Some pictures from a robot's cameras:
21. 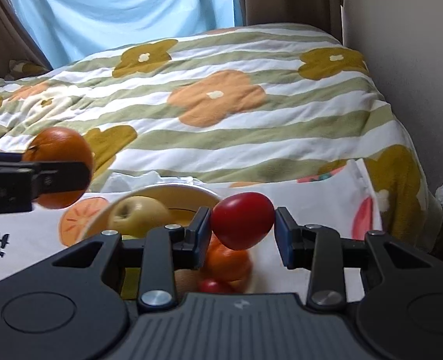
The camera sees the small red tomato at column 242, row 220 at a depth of 13.2 cm.
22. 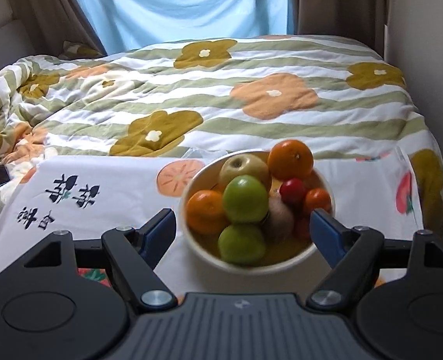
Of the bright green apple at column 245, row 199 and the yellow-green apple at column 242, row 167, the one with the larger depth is the yellow-green apple.
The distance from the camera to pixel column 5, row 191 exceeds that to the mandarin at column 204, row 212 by 42.1 cm.
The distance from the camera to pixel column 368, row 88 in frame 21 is 69.0 cm.
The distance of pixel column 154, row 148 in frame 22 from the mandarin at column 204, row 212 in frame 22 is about 53.7 cm.
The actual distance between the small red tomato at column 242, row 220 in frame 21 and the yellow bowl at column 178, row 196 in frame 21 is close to 21.3 cm.
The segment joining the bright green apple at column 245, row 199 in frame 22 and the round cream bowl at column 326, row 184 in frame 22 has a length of 12.4 cm.
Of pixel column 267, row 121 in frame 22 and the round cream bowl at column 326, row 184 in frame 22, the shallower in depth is the round cream bowl at column 326, row 184 in frame 22.
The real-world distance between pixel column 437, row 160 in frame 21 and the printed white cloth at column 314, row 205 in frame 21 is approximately 66.7 cm.
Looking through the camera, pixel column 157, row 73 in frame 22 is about 117.2 cm away.
